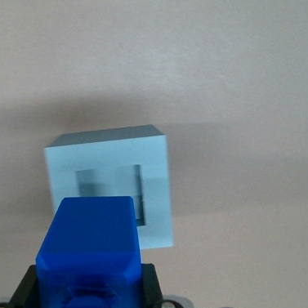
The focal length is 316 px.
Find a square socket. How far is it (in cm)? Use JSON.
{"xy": [108, 189], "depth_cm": 24.7}
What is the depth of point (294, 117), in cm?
30.4
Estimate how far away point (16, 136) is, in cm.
30.9
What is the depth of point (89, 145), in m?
0.23
